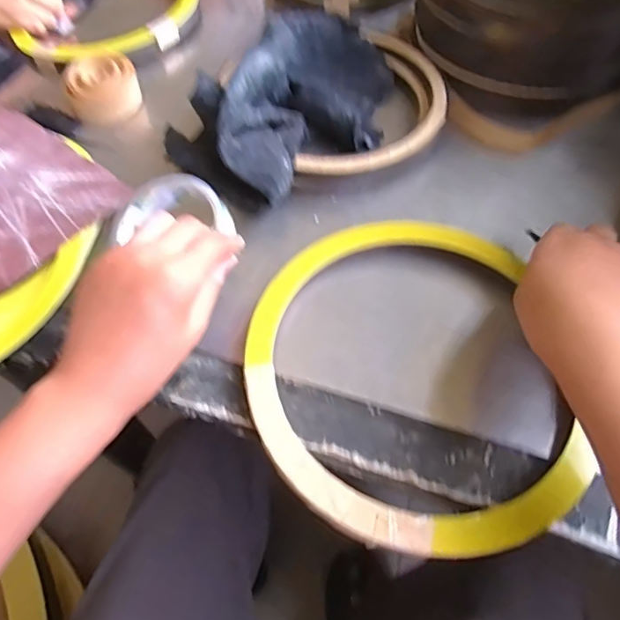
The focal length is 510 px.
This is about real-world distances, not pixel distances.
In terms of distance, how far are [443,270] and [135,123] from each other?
341 mm

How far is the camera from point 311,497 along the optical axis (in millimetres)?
301

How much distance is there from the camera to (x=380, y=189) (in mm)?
447

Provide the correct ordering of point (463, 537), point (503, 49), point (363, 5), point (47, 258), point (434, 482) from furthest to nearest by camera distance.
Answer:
point (363, 5) → point (503, 49) → point (47, 258) → point (434, 482) → point (463, 537)

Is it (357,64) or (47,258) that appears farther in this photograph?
(357,64)

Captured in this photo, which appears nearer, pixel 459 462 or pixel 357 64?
pixel 459 462

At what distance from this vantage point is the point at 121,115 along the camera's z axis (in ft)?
1.628

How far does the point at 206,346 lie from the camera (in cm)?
37.0

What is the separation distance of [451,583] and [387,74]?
498 millimetres

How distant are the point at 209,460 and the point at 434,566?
0.242 metres

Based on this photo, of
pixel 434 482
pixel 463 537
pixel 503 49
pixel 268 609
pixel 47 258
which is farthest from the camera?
pixel 268 609

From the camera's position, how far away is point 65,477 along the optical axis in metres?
0.283

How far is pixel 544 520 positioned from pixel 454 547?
0.171 feet

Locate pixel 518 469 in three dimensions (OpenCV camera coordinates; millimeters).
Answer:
(126, 95, 327)

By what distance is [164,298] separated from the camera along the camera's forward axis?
28.7cm

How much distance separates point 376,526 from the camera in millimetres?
294

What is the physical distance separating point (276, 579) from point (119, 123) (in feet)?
2.732

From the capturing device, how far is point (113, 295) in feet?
0.933

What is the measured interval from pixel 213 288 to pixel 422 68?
32.7 centimetres

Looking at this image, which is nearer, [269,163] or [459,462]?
[459,462]

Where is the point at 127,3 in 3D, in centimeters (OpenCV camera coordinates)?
(-25.4, -42.5, 66.0)

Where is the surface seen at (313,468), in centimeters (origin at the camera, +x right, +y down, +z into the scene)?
(0.2, 9.1, 31.0)

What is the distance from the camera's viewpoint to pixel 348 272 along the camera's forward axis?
40.7 centimetres
